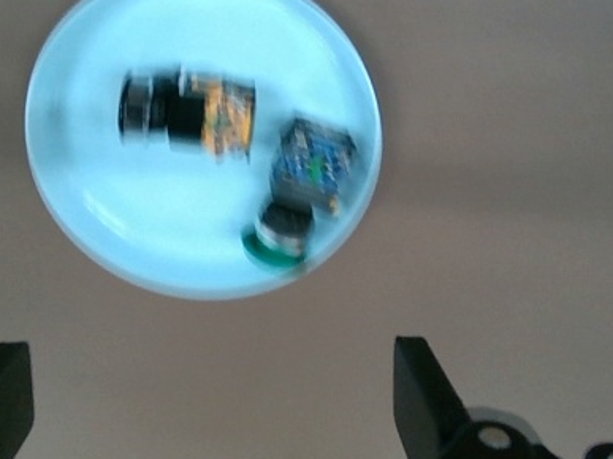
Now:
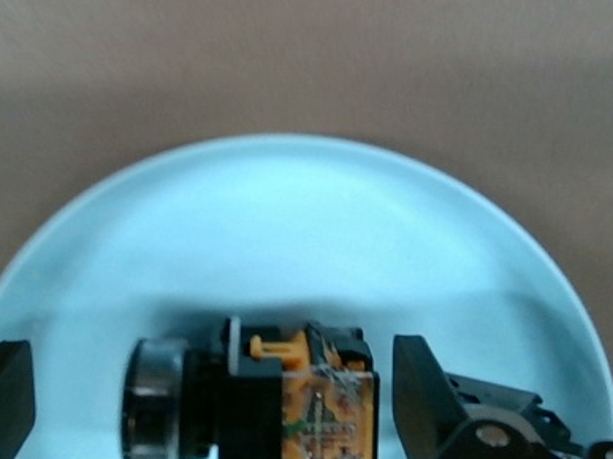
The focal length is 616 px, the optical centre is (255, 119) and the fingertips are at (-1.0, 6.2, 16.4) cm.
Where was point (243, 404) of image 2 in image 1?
[184, 110]
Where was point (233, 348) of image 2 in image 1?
[181, 82]
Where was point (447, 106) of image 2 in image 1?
out of view
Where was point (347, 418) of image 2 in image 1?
[237, 122]
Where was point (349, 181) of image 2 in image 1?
out of view
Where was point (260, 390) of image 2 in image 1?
[193, 104]
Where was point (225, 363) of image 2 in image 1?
[177, 90]
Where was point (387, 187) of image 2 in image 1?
[278, 4]
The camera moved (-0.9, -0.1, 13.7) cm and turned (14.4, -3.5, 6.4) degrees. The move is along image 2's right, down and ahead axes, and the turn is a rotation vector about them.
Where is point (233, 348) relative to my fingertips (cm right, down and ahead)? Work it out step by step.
Match in image 1: (181, 82)
Lens distortion: small
Corrected for the turn = (181, 82) rotated by (-14.4, 3.5, -6.4) degrees = (223, 244)
Disparity in y = 244 - 348 = -104 px
Pixels from centre = 244 - 119 = 125 px
Depth = (focal length × move down - pixels from centre × move ahead) / disparity = (616 × (-0.1) - 125 × 13.7) / (-104) = (-61.6 - 1712.5) / (-104) = -1774.1 / (-104) = 17.1 cm
Right of the camera = (x - centre x) × depth / focal length = (233 - 255) × 17.1 / 616 = -0.6 cm
Down from the camera = (y - centre y) × depth / focal length = (348 - 119) × 17.1 / 616 = 6.4 cm
From the fingertips = (right, down, depth) - fingertips = (-0.6, 6.4, 17.1) - (-1.0, 6.2, 16.4) = (0.4, 0.2, 0.7) cm
Would closing now pinch that exact spot? maybe
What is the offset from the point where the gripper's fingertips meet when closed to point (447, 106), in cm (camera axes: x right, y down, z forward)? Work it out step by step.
Match in image 1: out of view, so can't triangulate
Depth by eye ≈ 17.5 cm
Right of the camera = (x - centre x) × depth / focal length = (447 - 255) × 17.5 / 616 = 5.5 cm
Down from the camera = (y - centre y) × depth / focal length = (106 - 119) × 17.5 / 616 = -0.4 cm
From the fingertips = (right, down, depth) - fingertips = (5.5, -0.4, 17.5) - (-1.0, 6.2, 16.4) = (6.5, -6.6, 1.1) cm
Would closing now pinch that exact spot? no
